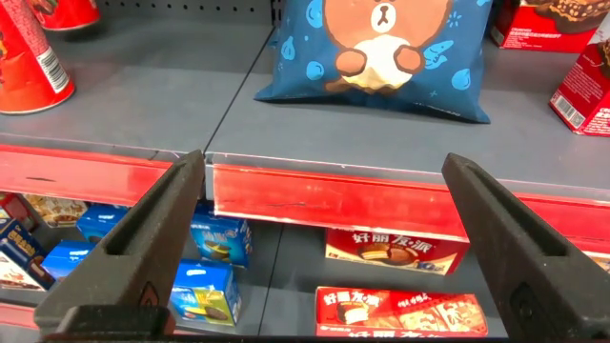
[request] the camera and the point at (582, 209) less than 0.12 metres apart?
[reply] no
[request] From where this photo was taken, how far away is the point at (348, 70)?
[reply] ~0.26 metres
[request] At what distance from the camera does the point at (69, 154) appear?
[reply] ~0.25 metres
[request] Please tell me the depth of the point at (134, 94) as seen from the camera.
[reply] ~0.31 metres
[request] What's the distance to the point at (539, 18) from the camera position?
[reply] ~0.38 metres
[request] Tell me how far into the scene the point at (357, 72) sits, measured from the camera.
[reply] ~0.27 metres
